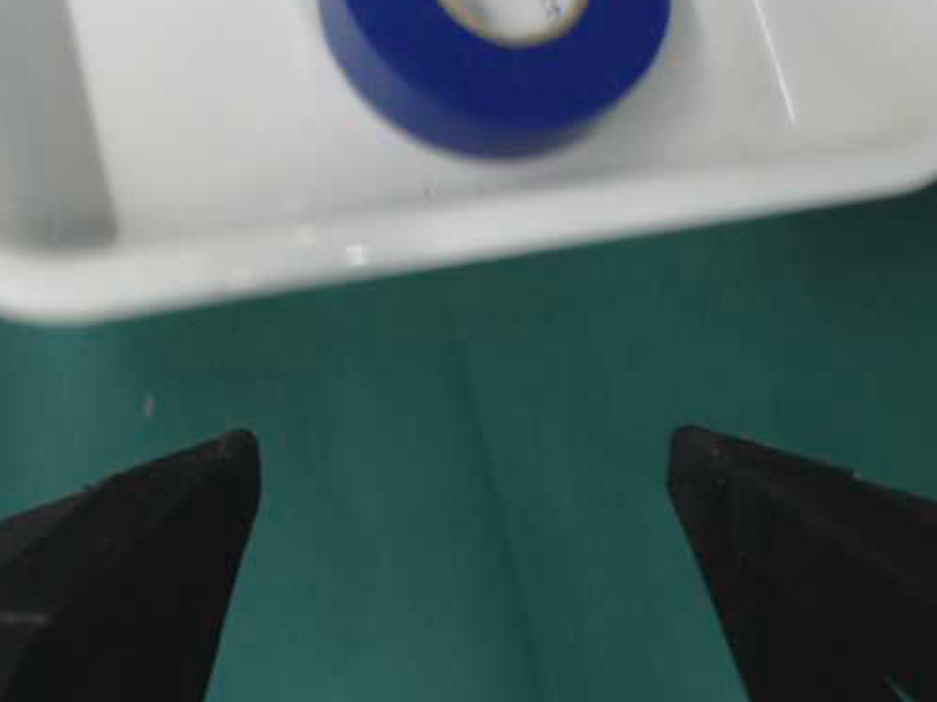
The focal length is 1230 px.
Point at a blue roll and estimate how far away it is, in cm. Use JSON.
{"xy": [496, 33], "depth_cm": 26.6}
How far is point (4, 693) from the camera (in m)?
0.075
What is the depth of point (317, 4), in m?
0.268
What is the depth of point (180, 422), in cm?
24.6
